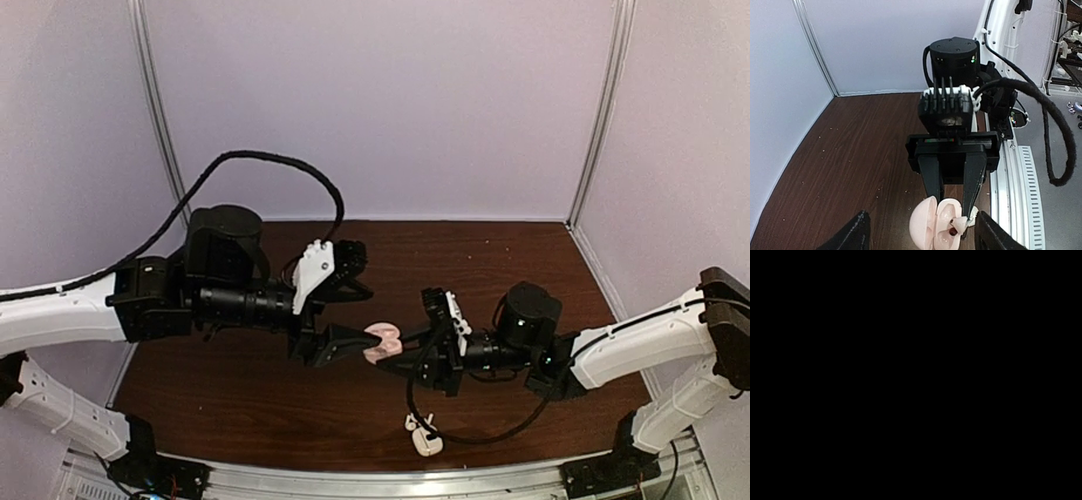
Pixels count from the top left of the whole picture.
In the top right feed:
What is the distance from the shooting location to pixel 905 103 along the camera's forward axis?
2.190 ft

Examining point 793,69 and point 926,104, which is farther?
point 793,69

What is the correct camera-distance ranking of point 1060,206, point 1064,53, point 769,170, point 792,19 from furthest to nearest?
point 1064,53, point 792,19, point 769,170, point 1060,206

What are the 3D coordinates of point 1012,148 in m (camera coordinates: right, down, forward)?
(0.259, 0.051, 0.443)

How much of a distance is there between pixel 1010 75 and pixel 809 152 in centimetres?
71.1

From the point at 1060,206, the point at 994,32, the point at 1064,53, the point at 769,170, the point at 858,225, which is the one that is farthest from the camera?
the point at 1064,53

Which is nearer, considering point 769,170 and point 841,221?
point 841,221

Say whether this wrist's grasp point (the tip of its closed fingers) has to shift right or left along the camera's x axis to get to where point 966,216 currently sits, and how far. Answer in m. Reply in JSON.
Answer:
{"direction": "right", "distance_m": 0.039}

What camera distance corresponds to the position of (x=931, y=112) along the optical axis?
106 mm

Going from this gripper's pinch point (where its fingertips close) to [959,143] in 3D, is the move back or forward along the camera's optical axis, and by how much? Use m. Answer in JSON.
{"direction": "forward", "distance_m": 0.076}

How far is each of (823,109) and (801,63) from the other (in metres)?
0.249

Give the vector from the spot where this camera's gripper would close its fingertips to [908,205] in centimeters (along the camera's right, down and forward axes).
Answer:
(-2.8, 12.4, 29.4)

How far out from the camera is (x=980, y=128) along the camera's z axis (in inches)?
20.56

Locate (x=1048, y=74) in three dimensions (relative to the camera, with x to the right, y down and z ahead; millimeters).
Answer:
(519, -225, 556)

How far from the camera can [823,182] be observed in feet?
1.527

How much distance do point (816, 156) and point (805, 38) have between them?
1.781ft

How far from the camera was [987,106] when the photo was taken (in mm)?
264

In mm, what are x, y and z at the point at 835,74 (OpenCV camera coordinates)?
(-427, -280, 783)

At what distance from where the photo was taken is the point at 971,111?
105mm

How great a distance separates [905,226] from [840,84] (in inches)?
29.64

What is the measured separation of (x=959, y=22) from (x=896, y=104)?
0.390 meters

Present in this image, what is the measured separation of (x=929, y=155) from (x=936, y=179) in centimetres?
2.5

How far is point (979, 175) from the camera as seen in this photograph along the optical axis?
0.147 metres

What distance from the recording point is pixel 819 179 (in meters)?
0.473

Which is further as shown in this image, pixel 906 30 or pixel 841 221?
pixel 906 30

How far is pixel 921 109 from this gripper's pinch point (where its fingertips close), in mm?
68

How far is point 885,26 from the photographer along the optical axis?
0.581m
